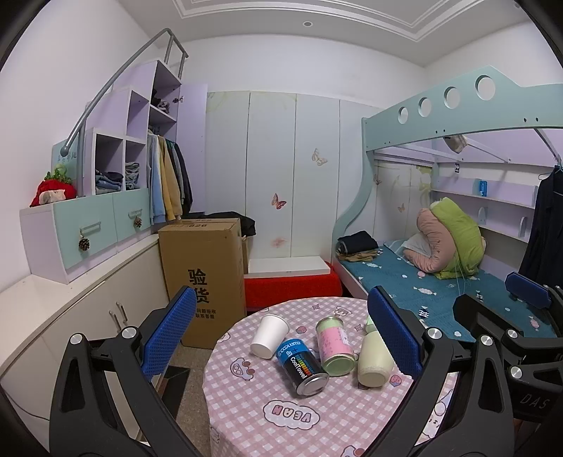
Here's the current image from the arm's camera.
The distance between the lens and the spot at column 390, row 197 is 1.88 meters.
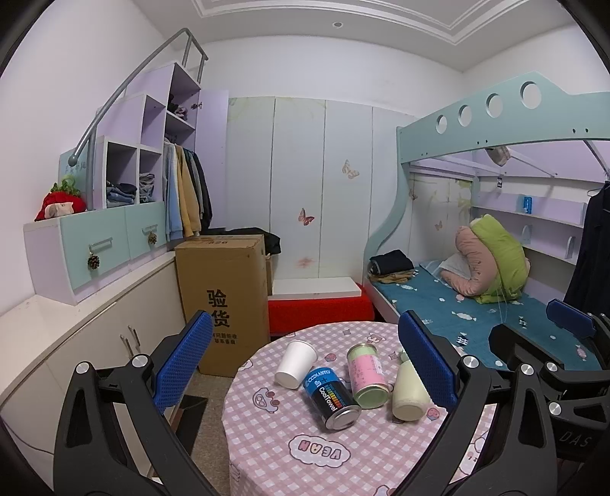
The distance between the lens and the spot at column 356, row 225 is 1.85 meters.
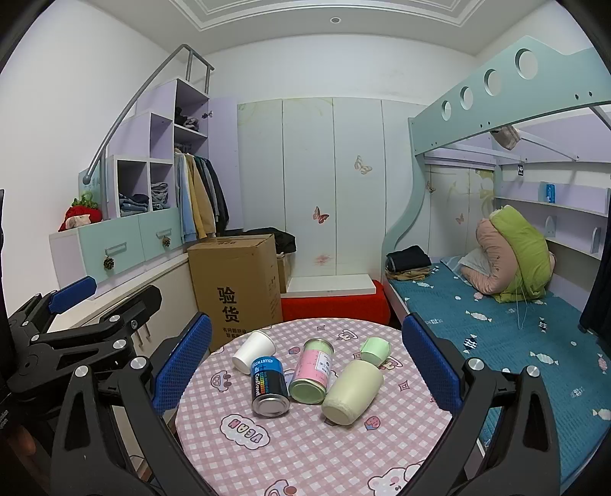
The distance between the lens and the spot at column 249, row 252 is 1.15 meters.
